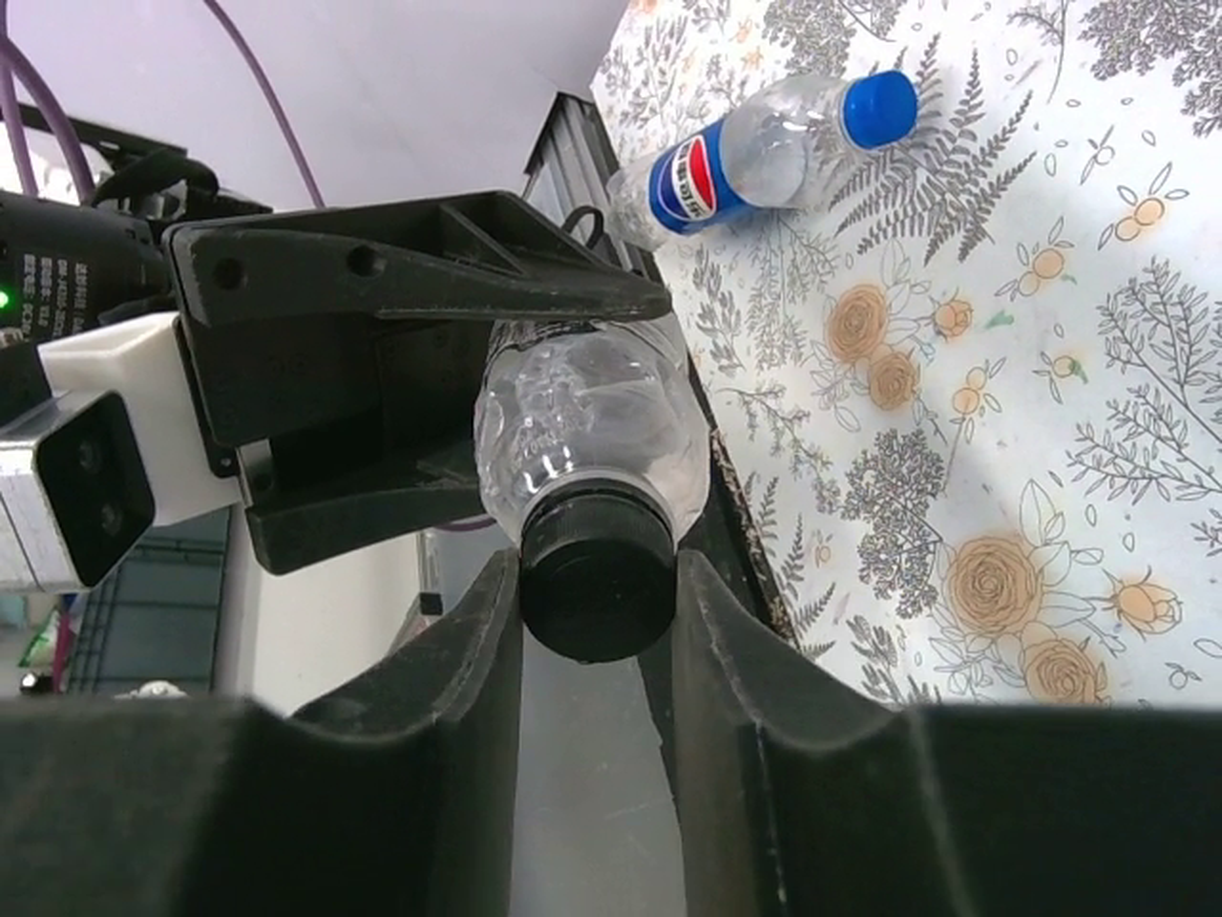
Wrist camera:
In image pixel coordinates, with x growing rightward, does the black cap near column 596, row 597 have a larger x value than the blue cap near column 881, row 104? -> No
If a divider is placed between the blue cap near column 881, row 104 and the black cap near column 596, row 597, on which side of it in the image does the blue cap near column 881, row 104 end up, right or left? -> Right
